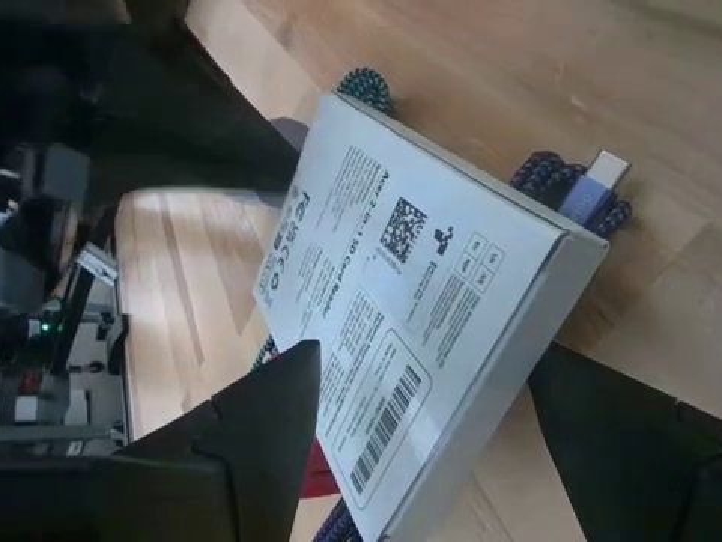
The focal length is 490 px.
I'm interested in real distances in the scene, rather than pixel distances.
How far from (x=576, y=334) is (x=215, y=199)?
10.92 inches

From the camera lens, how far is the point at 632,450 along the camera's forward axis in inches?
2.69

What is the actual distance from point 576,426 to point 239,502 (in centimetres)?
5.7

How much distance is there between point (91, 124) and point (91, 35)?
0.03 m

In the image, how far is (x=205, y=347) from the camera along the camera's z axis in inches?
12.17

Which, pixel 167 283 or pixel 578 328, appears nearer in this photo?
pixel 578 328

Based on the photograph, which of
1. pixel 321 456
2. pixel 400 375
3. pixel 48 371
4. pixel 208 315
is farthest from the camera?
pixel 48 371

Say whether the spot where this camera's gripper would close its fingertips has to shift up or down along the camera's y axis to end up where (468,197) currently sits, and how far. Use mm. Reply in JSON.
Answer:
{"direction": "up", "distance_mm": 34}

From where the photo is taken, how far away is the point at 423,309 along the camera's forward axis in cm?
10.4

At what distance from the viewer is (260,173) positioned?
0.608 feet

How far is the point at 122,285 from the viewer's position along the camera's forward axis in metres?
0.52

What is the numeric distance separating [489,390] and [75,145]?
0.15 metres

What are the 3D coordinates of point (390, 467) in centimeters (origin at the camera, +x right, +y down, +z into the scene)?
(0.6, 4.3, 10.6)

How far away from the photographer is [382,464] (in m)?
0.11

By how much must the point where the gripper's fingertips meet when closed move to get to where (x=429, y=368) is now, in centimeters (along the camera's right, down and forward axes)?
(-0.1, 0.1, -0.8)

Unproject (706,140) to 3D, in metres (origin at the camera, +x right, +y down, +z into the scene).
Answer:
(0.076, -0.029, 0.104)

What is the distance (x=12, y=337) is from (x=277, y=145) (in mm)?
690

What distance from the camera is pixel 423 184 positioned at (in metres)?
0.11

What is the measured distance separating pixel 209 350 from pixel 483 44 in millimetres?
231

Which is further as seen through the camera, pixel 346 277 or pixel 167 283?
pixel 167 283

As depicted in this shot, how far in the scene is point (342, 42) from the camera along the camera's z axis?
9.45 inches

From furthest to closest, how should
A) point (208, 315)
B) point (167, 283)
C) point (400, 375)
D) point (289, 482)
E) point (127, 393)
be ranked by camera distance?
point (127, 393) > point (167, 283) > point (208, 315) > point (400, 375) > point (289, 482)

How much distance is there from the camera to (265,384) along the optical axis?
3.18 inches

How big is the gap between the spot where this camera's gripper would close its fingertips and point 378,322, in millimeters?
15

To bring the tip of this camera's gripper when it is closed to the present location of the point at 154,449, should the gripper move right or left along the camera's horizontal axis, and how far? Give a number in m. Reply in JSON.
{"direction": "left", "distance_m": 0.040}

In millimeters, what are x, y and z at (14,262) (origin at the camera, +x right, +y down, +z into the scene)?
(-123, -3, 177)

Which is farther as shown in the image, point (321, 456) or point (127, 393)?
point (127, 393)
